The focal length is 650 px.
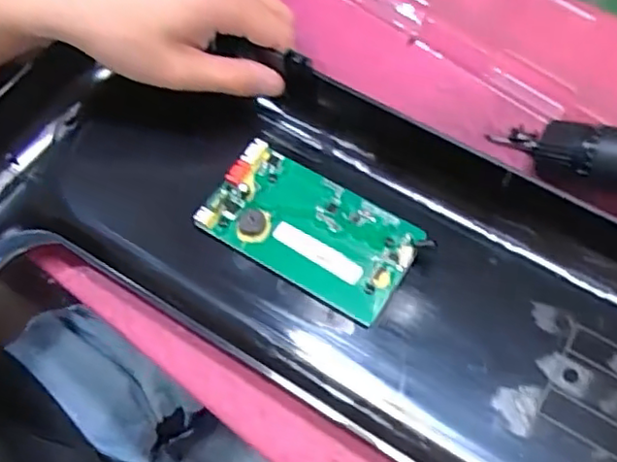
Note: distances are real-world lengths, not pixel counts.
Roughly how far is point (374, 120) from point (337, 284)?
0.09m

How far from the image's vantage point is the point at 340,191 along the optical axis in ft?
1.15

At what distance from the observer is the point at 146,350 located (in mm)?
325

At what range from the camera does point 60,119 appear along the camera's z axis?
37.0 centimetres

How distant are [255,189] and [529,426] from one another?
17.9 centimetres

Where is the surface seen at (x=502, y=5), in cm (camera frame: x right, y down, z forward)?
(11.9, -13.9, 40.1)

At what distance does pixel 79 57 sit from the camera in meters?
0.35

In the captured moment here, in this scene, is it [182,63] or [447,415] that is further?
[182,63]

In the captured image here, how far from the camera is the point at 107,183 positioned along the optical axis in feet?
1.47

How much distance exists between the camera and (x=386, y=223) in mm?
342

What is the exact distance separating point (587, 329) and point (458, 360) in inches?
2.57

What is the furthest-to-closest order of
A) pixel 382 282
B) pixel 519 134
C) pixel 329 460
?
pixel 519 134 > pixel 382 282 > pixel 329 460

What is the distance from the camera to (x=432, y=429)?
11.72 inches

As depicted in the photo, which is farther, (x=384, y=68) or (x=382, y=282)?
(x=384, y=68)

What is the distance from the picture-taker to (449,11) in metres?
0.40

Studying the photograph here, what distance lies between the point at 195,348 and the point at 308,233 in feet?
0.27

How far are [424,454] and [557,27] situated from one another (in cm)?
26.5

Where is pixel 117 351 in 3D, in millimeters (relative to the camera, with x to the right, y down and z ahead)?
(-148, 94, 508)

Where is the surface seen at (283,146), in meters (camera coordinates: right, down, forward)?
(-0.014, -0.048, 0.371)

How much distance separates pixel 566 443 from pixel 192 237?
11.21 inches

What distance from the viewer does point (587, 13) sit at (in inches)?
16.35

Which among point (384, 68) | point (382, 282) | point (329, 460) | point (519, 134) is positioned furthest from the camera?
point (384, 68)
